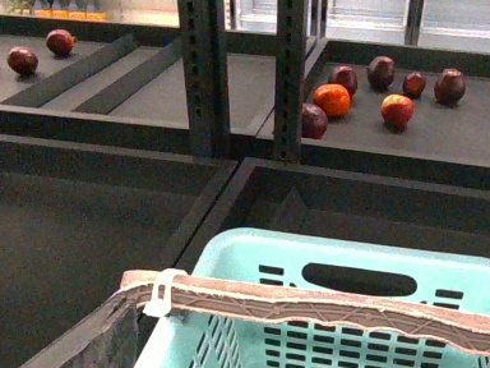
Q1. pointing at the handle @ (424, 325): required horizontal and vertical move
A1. Right 51 millimetres and down 99 millimetres

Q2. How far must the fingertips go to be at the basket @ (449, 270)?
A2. Approx. 384 millimetres

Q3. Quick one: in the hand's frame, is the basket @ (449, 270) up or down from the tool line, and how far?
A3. Down 215 millimetres

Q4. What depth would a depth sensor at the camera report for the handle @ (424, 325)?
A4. Approx. 237 millimetres

